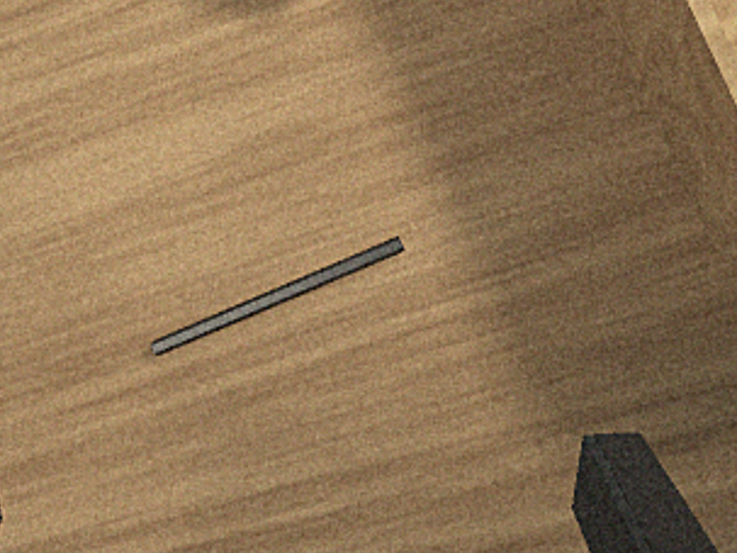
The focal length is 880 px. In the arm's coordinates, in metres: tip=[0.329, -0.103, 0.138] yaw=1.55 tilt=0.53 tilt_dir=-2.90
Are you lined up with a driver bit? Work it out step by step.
Driver bit: at (278, 295)
Going straight down, the gripper lands at: (336, 384)
Offset right in the image: about -0.013 m
Offset up in the image: about 0.021 m
Image right, in the arm's axes = (cos(yaw), sin(yaw)) = (cos(1.55), sin(1.55)) = (0.021, 1.000)
Image up, in the arm's axes = (-sin(yaw), cos(yaw)) = (-1.000, 0.021)
Move = offset right * image right + offset up * image up = -0.013 * (0.021, 1.000) + 0.021 * (-1.000, 0.021) = (-0.021, -0.013) m
Target = tip + move = (0.329, -0.103) + (-0.021, -0.013) = (0.308, -0.116) m
Length of the move = sqrt((-0.021)^2 + (-0.013)^2) = 0.025 m
Lined up (within 0.02 m)? 0.025 >= 0.02, so no
